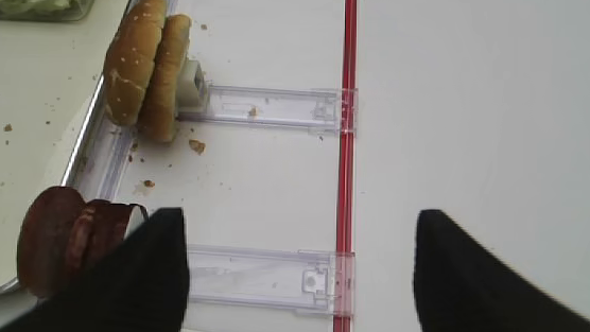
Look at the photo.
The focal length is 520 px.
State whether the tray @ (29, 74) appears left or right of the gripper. The answer is left.
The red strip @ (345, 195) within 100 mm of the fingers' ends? nope
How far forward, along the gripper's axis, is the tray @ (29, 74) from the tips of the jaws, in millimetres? Something like 297 mm.
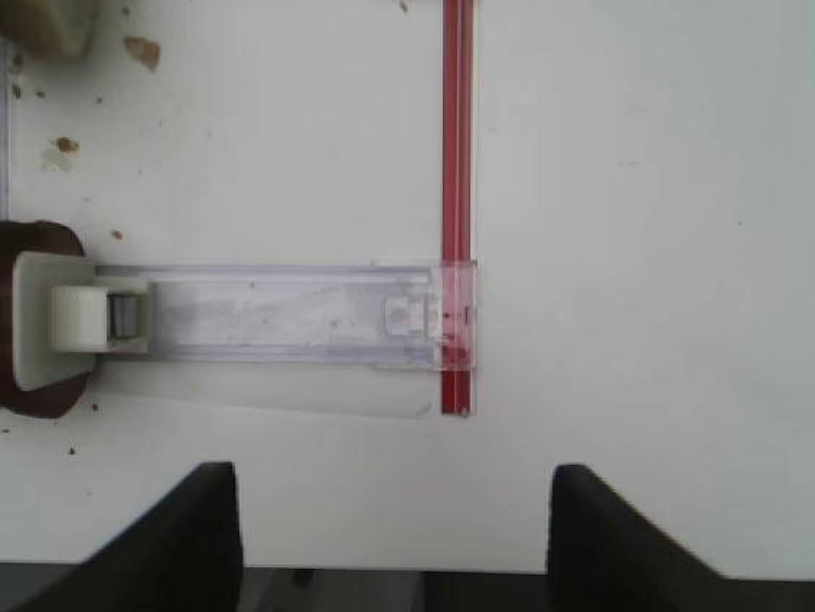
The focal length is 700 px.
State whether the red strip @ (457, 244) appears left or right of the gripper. The answer is right.
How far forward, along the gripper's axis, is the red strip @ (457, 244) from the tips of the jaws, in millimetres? Something like 140 mm.
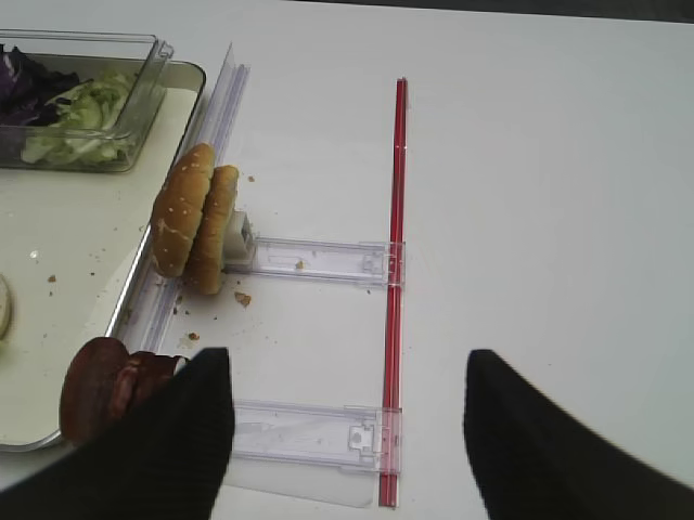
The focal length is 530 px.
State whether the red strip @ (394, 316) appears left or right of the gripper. The answer is right.
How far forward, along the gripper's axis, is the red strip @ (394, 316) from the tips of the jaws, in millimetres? Something like 233 mm.
